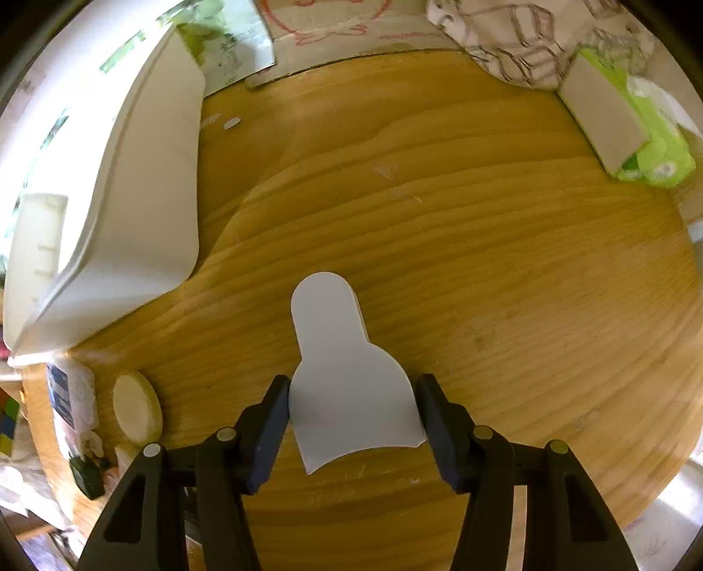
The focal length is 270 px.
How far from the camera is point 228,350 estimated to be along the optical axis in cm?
13.6

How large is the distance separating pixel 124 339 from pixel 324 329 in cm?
16.6

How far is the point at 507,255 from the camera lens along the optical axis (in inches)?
4.88

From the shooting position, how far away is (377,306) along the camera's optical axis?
12.9cm

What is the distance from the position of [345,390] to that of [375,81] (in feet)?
0.65

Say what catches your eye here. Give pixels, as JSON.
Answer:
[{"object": "green tissue pack", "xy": [649, 146]}]

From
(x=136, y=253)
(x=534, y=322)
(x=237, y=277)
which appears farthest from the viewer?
(x=237, y=277)

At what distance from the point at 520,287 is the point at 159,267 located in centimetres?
18.3

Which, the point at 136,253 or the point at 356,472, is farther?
the point at 356,472

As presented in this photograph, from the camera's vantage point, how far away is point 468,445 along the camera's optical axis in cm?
6.8

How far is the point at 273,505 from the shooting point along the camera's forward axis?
126mm

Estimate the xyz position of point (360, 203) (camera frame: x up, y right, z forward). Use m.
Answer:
(0.056, 0.003, 0.135)

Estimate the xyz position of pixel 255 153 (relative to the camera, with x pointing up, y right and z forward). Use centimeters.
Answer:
(10.2, -6.5, 14.6)

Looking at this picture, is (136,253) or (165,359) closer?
(136,253)

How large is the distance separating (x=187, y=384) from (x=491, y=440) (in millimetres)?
160

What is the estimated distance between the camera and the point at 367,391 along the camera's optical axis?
0.327 ft

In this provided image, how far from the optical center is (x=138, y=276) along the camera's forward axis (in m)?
0.10

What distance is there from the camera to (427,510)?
11.6cm
